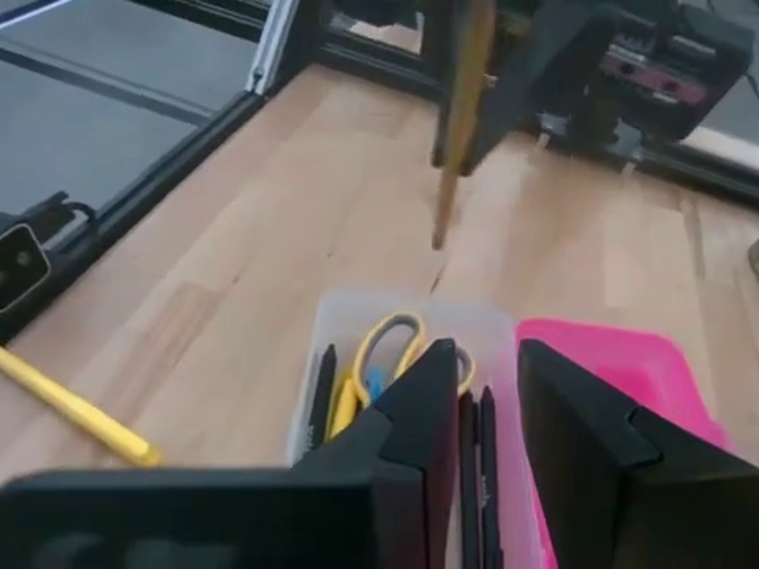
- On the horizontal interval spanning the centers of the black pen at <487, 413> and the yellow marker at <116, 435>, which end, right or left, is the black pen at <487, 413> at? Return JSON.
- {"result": "right"}
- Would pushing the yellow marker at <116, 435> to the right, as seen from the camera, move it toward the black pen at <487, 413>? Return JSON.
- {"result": "yes"}
